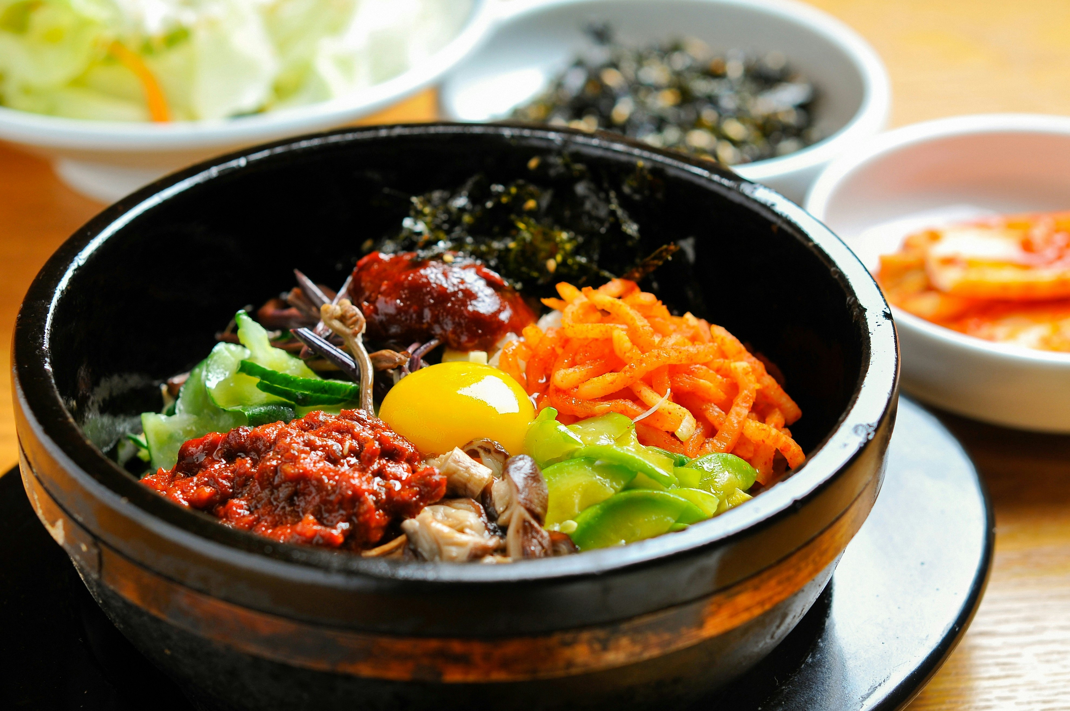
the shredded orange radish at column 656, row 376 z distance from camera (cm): 31
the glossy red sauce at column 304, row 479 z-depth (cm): 26
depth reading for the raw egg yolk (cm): 30
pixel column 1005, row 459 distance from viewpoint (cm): 37
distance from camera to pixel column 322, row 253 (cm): 36
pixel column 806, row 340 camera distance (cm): 31
